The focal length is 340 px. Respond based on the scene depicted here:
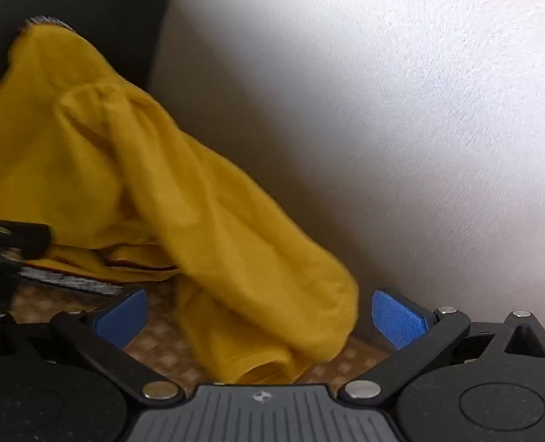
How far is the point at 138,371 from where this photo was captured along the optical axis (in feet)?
0.207

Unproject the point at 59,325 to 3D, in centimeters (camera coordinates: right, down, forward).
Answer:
(-5.6, 2.8, 7.4)

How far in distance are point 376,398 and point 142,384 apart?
0.148 ft

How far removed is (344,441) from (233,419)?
1.9 cm

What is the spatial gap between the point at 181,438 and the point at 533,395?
67mm

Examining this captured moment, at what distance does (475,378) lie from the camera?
2.21 inches

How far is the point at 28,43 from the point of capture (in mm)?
172

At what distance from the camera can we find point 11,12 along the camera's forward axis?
0.538 feet

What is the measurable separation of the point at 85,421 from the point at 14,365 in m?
0.026

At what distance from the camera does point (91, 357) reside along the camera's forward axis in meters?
0.064

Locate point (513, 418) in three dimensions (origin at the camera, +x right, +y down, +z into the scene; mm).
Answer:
(44, 36, 43)

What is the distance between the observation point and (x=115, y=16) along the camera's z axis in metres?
0.224

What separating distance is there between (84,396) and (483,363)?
8.1 cm

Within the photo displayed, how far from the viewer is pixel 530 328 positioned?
76 millimetres

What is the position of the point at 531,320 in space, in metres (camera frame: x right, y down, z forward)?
(0.079, 0.030, 0.079)

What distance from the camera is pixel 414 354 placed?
0.229ft

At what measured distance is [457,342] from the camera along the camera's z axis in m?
0.075

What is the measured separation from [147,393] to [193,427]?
0.013 meters
